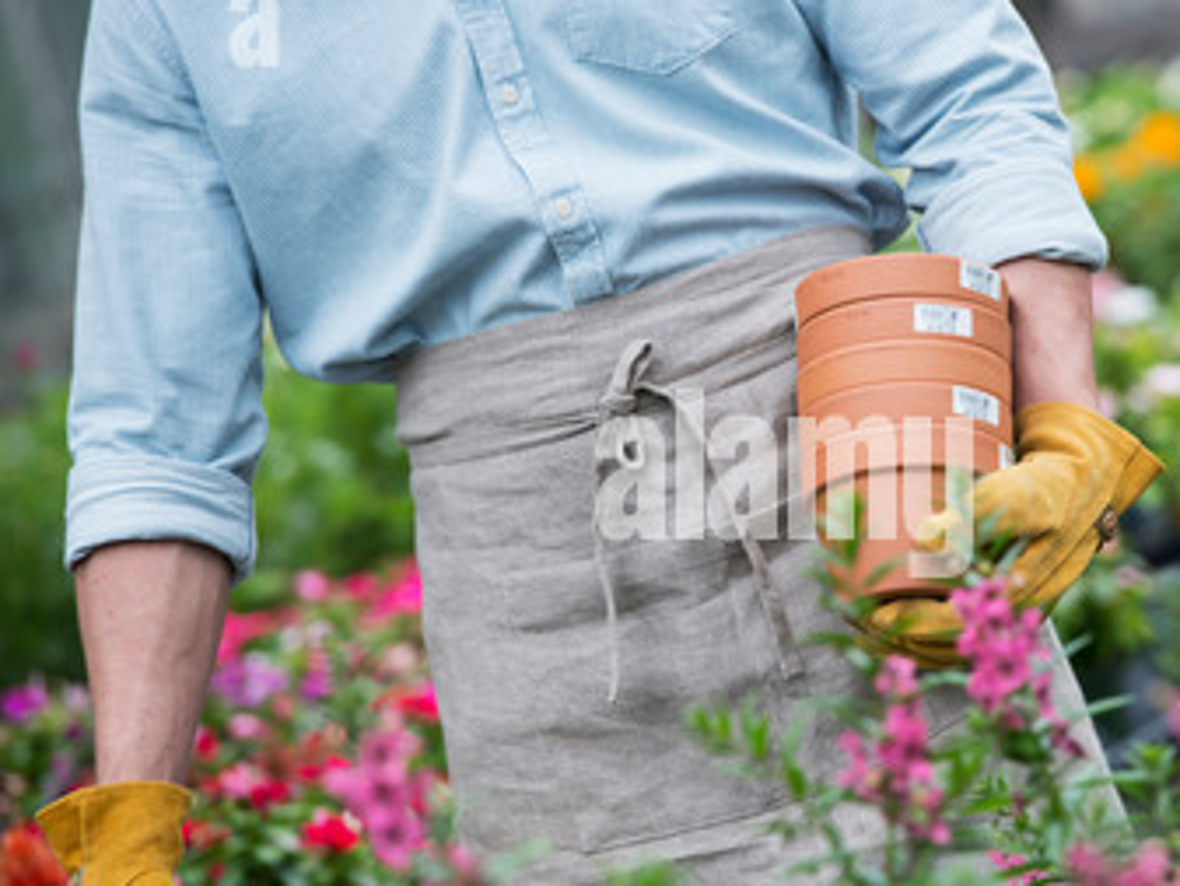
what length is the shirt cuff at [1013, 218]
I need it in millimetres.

Approximately 123 mm.

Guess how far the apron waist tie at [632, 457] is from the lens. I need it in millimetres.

Approximately 1890 mm.

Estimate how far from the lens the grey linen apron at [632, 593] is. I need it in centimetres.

190.5 cm.

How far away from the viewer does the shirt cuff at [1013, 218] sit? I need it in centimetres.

Looks like 183.1 cm.

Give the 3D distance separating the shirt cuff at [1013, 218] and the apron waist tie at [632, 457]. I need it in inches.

approx 12.7 in

